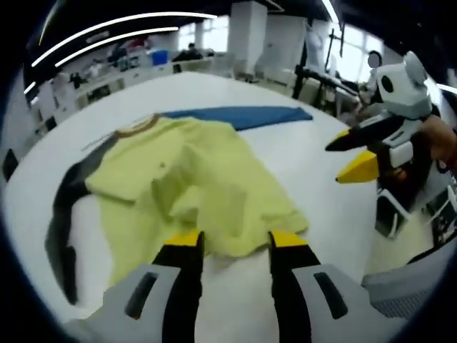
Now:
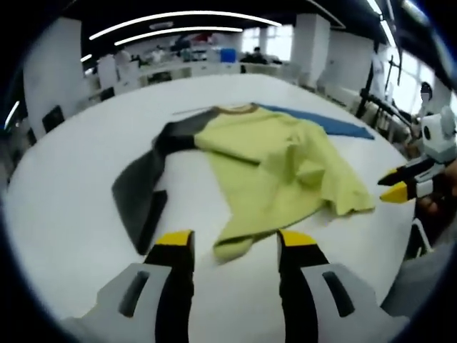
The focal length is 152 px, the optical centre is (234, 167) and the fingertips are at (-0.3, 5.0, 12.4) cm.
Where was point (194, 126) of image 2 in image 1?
[92, 163]
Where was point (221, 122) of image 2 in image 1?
[116, 151]
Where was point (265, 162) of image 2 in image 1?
[138, 200]
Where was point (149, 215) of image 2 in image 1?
[64, 273]
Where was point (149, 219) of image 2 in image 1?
[65, 277]
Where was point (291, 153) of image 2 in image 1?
[157, 188]
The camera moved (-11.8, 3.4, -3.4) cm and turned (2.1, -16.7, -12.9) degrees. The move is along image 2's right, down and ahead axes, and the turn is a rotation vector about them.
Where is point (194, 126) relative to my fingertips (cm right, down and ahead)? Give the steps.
Match in image 1: (92, 163)
Lens distortion: too large to triangulate
Depth by eye ≈ 30.4 cm
Right of the camera ≈ -8.3 cm
Down from the camera ≈ -8.8 cm
From the fingertips = (right, down, depth) − fingertips = (-8.3, -8.8, 30.4) − (-0.3, 5.0, 12.4) = (-8.0, -13.8, 18.0) cm
Between the fingers? no
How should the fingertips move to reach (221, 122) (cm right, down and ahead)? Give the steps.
Match in image 1: (116, 151)
Lens distortion: too large to triangulate
Depth by eye ≈ 31.9 cm
Right of the camera ≈ -2.7 cm
Down from the camera ≈ -9.8 cm
From the fingertips = (right, down, depth) − fingertips = (-2.7, -9.8, 31.9) − (-0.3, 5.0, 12.4) = (-2.4, -14.8, 19.5) cm
Between the fingers? no
